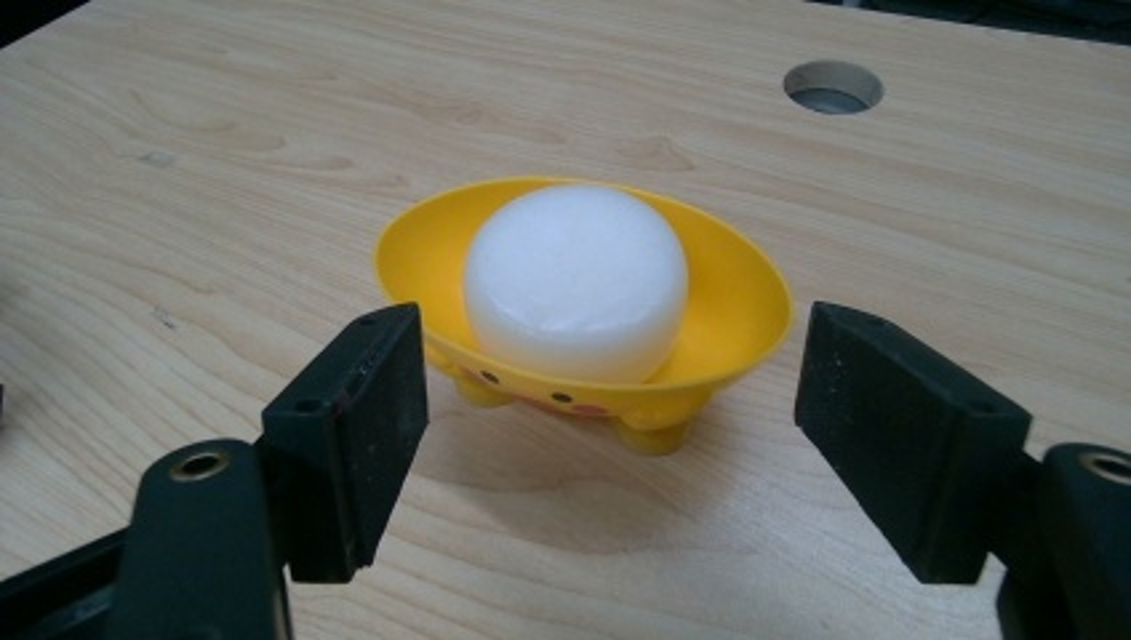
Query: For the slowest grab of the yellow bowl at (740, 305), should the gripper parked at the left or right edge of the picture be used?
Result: Left
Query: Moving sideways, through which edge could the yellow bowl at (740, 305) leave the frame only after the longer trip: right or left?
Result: Left
